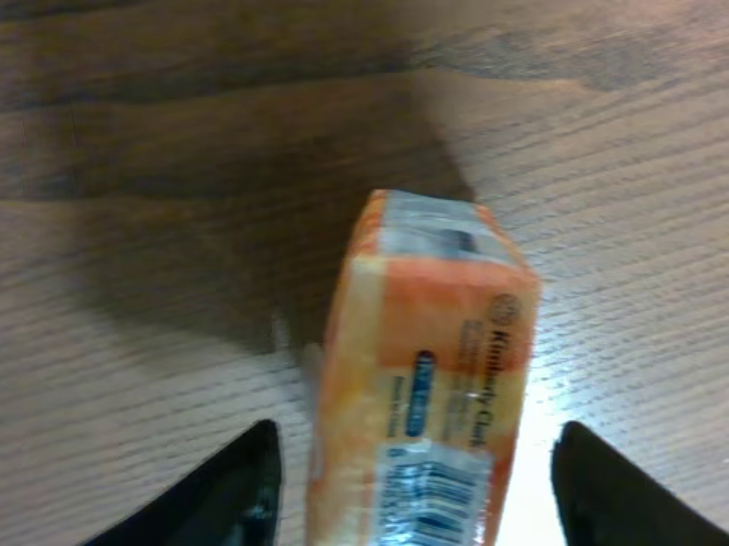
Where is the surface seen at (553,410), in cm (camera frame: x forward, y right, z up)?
(12.9, 5.1, -3.7)

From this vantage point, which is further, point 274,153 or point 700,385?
point 700,385

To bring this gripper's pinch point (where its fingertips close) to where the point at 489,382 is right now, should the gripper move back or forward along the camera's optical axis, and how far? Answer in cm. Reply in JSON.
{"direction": "back", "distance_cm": 3.2}

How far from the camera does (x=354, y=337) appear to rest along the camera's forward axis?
2.46 inches

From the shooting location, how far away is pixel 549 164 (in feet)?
0.350

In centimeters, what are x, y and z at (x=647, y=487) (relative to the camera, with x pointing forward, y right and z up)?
(6.4, 3.9, -3.0)

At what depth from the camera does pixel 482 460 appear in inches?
2.60

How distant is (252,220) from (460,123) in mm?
48

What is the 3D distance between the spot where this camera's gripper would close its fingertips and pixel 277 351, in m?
0.040

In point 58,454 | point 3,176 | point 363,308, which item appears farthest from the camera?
point 58,454

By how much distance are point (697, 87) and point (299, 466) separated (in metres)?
0.132

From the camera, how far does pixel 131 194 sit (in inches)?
4.07

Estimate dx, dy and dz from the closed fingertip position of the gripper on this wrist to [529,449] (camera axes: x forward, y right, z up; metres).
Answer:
(0.039, 0.037, -0.016)

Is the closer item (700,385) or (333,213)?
(333,213)

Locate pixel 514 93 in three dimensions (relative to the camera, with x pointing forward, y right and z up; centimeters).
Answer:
(10.1, 3.2, 3.8)

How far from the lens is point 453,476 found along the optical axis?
6.7 centimetres

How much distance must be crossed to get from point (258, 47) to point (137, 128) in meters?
0.028

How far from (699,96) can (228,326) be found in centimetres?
11.8

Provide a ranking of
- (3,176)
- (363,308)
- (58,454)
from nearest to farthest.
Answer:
1. (363,308)
2. (3,176)
3. (58,454)

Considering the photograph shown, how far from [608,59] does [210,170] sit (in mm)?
86

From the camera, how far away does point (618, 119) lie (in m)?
0.104

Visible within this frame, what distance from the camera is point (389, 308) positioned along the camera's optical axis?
0.061 m

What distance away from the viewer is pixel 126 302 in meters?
0.111

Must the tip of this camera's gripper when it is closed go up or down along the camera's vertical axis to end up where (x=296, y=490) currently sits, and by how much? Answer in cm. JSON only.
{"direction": "down", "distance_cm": 2.4}

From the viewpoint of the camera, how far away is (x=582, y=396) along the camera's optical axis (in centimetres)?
12.9

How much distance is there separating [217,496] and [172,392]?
54 mm

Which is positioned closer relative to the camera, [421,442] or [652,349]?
[421,442]
